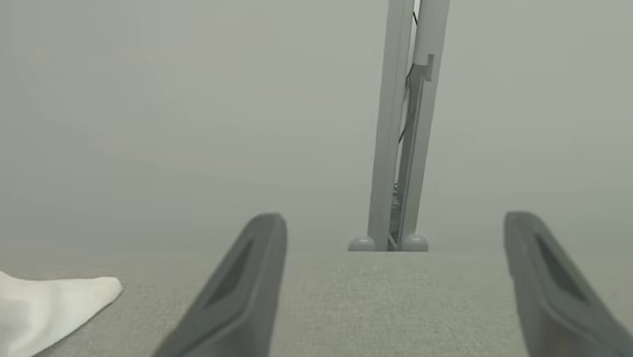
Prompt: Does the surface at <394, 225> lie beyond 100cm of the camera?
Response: no

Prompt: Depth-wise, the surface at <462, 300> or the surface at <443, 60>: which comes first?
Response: surface at <462, 300>

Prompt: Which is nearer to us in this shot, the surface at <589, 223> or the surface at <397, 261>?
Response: surface at <397, 261>

